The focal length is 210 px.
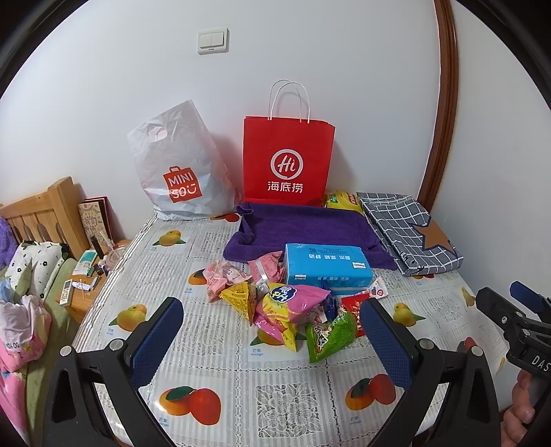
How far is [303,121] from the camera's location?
510 mm

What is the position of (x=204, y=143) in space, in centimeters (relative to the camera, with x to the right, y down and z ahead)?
(-16.3, -22.9, 45.2)

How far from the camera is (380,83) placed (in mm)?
468

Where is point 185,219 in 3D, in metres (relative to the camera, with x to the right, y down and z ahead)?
(-0.245, -0.054, 0.564)

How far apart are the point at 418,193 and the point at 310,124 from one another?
0.57 metres

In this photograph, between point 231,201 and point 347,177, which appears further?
point 347,177

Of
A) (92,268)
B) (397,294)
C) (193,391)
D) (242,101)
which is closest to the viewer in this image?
(193,391)

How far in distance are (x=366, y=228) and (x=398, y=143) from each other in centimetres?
36.8

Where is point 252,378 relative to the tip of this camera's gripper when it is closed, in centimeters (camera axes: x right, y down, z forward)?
(-2.7, 15.2, 10.9)

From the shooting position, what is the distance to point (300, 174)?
1.791 feet

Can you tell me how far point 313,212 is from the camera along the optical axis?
596mm

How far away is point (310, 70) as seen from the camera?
46.0 cm

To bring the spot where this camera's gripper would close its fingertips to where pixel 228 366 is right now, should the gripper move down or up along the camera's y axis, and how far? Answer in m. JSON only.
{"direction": "down", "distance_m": 0.142}

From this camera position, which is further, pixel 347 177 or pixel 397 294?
pixel 347 177

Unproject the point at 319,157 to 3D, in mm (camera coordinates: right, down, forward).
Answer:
(124, -214, 514)

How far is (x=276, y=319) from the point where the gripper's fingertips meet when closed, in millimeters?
152

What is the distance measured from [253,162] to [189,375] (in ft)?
1.62

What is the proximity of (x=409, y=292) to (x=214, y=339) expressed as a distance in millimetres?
395

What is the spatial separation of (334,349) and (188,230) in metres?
0.44

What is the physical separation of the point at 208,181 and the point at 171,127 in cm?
17.0

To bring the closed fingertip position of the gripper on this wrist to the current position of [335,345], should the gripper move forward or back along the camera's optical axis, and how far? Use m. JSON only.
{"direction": "forward", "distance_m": 0.125}

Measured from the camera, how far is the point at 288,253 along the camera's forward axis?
379 millimetres

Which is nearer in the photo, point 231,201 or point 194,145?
point 194,145

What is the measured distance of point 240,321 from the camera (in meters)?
0.32

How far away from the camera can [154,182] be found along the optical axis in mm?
493

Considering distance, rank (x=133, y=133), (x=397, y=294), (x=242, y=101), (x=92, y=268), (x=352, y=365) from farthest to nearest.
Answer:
(x=92, y=268), (x=242, y=101), (x=133, y=133), (x=397, y=294), (x=352, y=365)

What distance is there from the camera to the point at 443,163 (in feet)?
1.85
